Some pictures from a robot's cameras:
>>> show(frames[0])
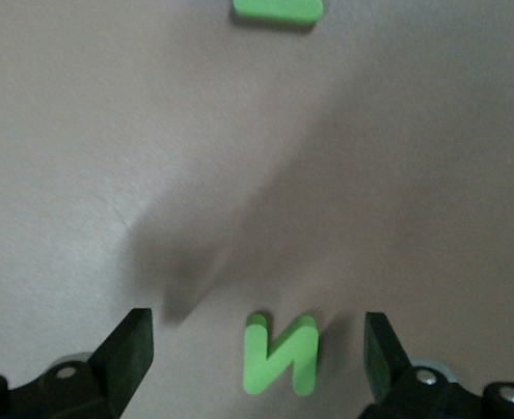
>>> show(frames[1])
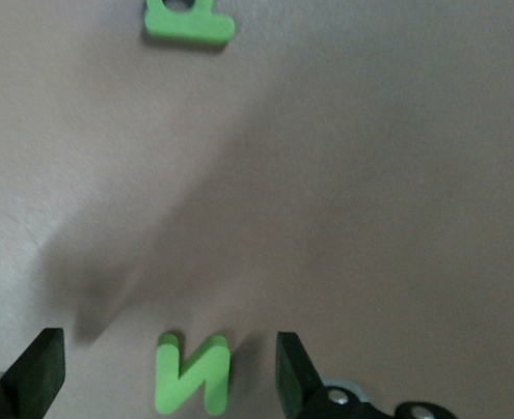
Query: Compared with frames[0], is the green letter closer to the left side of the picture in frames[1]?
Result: yes
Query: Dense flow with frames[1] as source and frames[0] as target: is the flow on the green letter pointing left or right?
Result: right
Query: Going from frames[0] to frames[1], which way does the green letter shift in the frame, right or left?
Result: left
